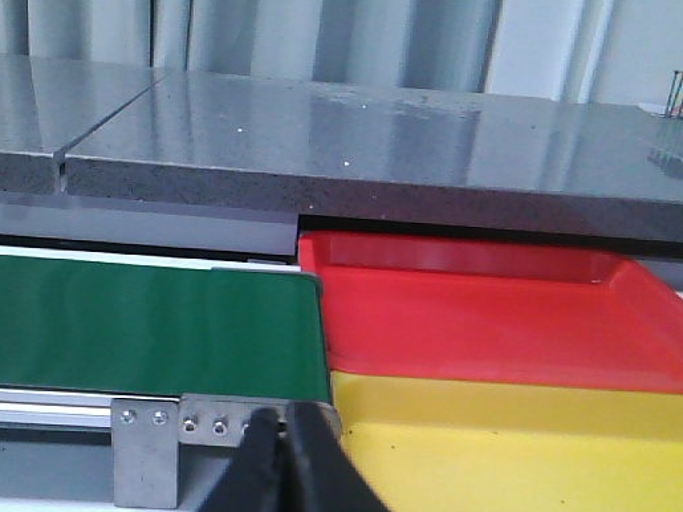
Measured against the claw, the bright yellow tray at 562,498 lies right.
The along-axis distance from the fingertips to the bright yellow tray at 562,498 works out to 0.21 metres.
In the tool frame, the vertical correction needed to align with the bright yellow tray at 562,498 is 0.18 metres down.
